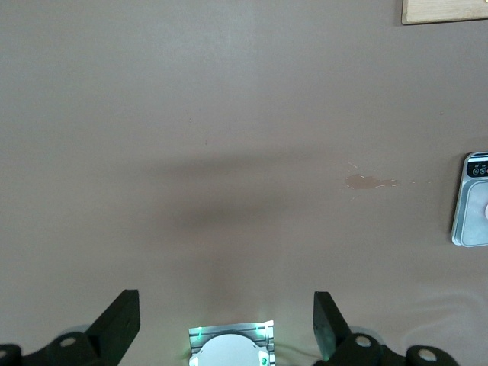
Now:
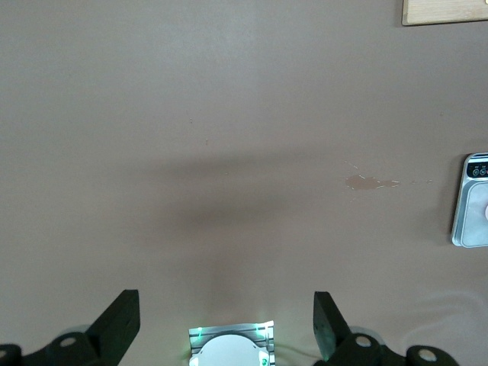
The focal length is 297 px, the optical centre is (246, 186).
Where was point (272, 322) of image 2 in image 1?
[272, 322]
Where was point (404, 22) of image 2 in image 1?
[404, 21]
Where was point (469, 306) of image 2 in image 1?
[469, 306]
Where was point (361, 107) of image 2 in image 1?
[360, 106]
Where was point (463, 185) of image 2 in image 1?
[463, 184]
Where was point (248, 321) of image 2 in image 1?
[248, 321]
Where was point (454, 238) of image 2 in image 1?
[454, 237]
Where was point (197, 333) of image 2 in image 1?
[197, 333]
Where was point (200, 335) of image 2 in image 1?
[200, 335]
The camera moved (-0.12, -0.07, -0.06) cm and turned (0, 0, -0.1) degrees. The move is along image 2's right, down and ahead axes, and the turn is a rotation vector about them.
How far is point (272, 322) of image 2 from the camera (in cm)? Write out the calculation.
In image 1: (272, 322)
Lens distortion: small
Without the rotation = (272, 322) rotated by (0, 0, 0.1) degrees = (272, 322)
Parallax in x = 272 - 272 = 0 px, too small to triangulate
Depth: about 68.5 cm
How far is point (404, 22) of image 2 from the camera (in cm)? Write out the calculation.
In image 1: (404, 21)
Lens distortion: small
Without the rotation = (404, 21) rotated by (0, 0, 0.1) degrees = (404, 21)
Parallax in y = 21 - 22 = -1 px, too small to triangulate
Depth: about 49.7 cm
